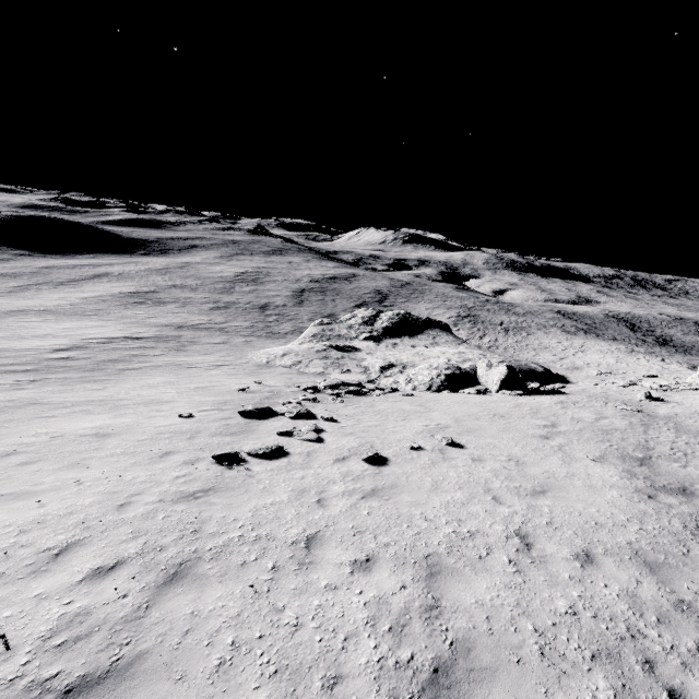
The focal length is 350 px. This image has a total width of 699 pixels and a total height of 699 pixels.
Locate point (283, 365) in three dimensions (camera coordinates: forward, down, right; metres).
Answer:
(29.30, 1.33, -5.54)

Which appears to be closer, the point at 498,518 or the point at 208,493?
the point at 498,518

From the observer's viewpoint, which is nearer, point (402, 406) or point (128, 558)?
point (128, 558)

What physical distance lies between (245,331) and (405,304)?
40629 millimetres

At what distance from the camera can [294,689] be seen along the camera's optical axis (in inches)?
156

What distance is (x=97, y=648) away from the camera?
4262mm

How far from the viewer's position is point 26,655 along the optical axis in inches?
163

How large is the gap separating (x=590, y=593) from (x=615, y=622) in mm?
486

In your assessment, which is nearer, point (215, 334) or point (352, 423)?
point (352, 423)

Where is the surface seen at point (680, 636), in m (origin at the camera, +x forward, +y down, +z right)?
(5.02, 4.12, 4.76)

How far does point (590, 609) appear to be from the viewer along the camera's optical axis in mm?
5320

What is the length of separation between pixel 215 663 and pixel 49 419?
1273cm

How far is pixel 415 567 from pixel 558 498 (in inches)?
183

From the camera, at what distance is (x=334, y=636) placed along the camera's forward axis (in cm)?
463

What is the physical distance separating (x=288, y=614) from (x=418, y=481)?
484 centimetres

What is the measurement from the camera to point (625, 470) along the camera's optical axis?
10266 mm

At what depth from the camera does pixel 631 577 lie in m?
6.06

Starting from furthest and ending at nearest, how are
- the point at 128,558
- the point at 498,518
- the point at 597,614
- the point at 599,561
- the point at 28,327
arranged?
the point at 28,327
the point at 498,518
the point at 599,561
the point at 128,558
the point at 597,614

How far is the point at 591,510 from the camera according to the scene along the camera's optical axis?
796 cm

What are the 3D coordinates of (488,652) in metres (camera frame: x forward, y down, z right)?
(4.54, 3.93, 1.81)

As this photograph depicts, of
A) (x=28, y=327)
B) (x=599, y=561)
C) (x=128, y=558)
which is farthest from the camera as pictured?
(x=28, y=327)

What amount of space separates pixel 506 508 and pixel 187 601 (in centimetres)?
652

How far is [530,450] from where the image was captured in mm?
11414
